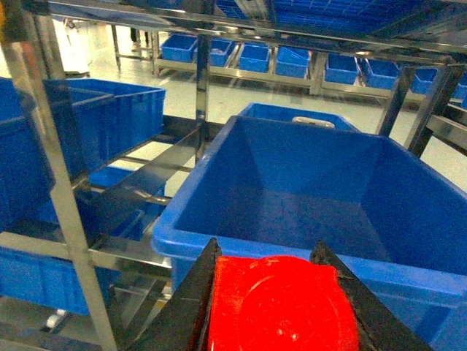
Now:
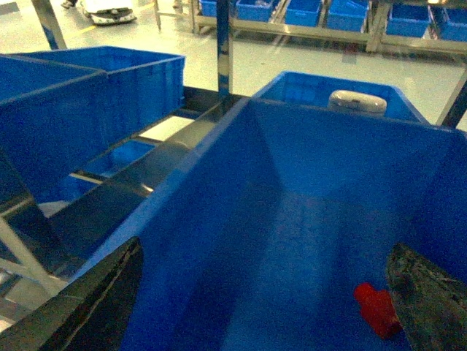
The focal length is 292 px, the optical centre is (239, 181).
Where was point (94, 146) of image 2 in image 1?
[99, 158]
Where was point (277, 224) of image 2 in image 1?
[264, 211]
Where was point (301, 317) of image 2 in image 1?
hidden
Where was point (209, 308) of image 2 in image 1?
hidden
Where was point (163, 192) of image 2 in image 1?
[208, 160]
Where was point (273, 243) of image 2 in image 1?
[263, 222]
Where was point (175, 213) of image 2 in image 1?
[213, 175]
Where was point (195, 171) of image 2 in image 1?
[220, 152]
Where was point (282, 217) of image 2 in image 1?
[267, 206]
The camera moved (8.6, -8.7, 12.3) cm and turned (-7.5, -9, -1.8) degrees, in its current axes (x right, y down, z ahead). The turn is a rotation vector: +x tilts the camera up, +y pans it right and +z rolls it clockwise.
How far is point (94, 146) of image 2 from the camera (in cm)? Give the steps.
In image 1: (99, 158)
Lens distortion: small
Without the rotation = (99, 158) rotated by (7.5, 9, 1.8) degrees = (151, 118)
Disparity in x = 151 - 94 = 57 px
Pixels from centre = 151 - 239 = -88 px
Depth = (focal length * move right - pixels from centre * move ahead) / disparity = (292 * 8.6 - (-88) * 12.3) / 57 = (2511.2 - (-1082.4)) / 57 = 3593.6 / 57 = 63.0 cm
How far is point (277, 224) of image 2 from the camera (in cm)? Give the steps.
In image 1: (264, 211)
Lens distortion: small
Without the rotation = (264, 211) rotated by (7.5, 9, 1.8) degrees = (311, 174)
Disparity in y = 174 - 224 = -50 px
Pixels from centre = 174 - 181 = -7 px
Depth = (focal length * move down - pixels from centre * move ahead) / disparity = (292 * (-8.7) - (-7) * 12.3) / (-50) = (-2540.4 - (-86.1)) / (-50) = -2454.3 / (-50) = 49.1 cm
